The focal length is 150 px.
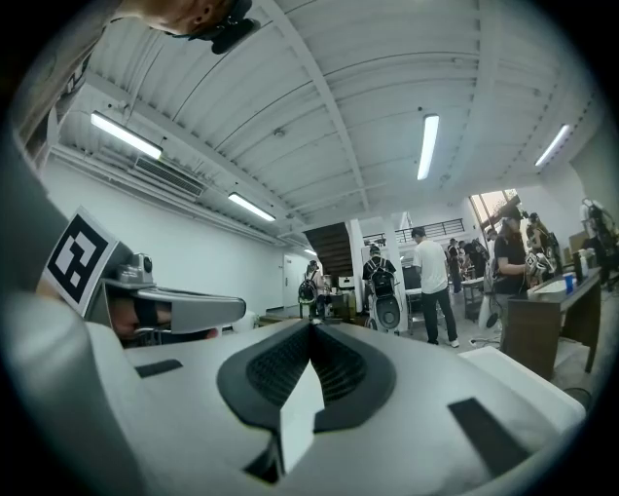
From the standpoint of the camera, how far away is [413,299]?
259.5cm

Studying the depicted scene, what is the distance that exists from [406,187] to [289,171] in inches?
96.09

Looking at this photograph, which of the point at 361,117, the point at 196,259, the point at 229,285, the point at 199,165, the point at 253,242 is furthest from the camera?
the point at 253,242

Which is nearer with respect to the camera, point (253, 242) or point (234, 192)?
point (234, 192)

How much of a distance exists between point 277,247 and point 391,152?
14.293 feet

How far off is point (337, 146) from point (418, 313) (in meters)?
3.422

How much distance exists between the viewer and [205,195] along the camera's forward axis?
2615 mm

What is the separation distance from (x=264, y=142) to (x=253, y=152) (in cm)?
24.0

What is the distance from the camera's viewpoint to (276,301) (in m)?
4.750

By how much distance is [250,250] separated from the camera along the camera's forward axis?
4121mm

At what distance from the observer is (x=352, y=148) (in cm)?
167.9

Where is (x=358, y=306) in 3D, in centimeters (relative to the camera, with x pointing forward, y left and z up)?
(318.5, -113.6, -135.5)

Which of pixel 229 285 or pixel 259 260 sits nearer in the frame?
pixel 229 285

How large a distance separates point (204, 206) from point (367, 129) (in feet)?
11.649

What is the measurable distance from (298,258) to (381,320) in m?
4.634

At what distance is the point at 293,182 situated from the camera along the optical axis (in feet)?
8.356

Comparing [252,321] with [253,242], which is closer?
[252,321]

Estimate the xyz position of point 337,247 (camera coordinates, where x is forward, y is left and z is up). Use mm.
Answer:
(4658, -890, 31)

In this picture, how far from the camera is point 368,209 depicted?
126.66 inches

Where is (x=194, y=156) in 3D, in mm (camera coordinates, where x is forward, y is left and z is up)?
(1667, 1747, 1383)

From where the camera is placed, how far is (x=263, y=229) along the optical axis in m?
4.444

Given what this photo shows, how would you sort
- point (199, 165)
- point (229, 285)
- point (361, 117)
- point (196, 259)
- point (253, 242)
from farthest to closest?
point (253, 242) > point (229, 285) > point (196, 259) > point (199, 165) > point (361, 117)

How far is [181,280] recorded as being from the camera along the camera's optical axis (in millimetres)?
2388
